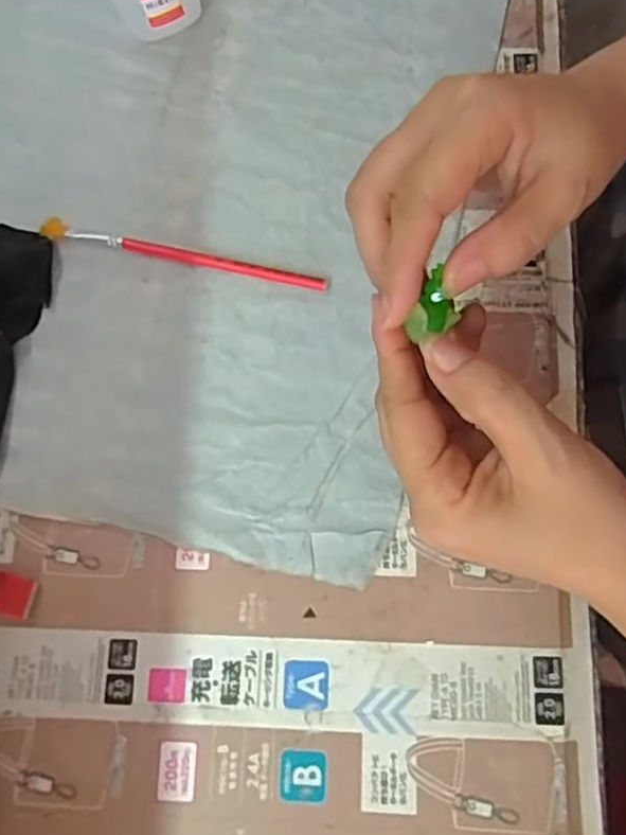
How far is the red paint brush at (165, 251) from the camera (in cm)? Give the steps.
Edge pixels: (41, 227), (329, 282)
Actual size across the view ≈ 15.0 cm
Size in the image = √((329 − 41)² + (282 − 227)²) = 293 px
Focal length ≈ 670 px
Depth = focal length × actual size / size in the image = 670 × 15.0 / 293 = 34.3 cm
